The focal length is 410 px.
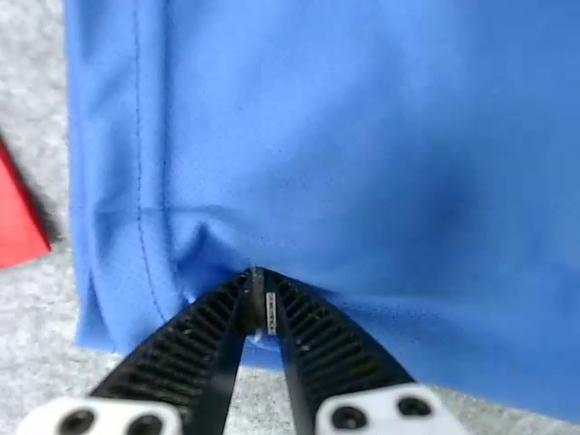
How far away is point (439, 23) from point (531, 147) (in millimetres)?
41

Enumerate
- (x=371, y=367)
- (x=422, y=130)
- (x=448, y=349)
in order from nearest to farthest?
(x=371, y=367) < (x=422, y=130) < (x=448, y=349)

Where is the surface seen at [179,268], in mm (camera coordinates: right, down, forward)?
(-29, 16, 119)

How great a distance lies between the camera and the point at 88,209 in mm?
108

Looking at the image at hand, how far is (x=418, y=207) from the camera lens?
0.118 meters

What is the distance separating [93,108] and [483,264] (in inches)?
4.54

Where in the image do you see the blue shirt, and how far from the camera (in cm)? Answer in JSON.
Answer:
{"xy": [363, 136], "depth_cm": 10.9}

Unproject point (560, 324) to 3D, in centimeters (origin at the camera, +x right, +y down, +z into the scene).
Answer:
(8.8, 3.5, 12.9)

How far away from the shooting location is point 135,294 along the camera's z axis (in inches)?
4.70

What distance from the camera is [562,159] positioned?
10.8cm

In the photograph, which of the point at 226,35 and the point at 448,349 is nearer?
the point at 226,35

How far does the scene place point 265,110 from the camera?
10.5 cm

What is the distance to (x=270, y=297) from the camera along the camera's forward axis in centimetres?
11.5

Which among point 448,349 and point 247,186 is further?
point 448,349

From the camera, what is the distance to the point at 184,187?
0.368 ft

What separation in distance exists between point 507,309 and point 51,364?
147mm

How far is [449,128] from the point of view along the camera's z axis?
0.353 ft
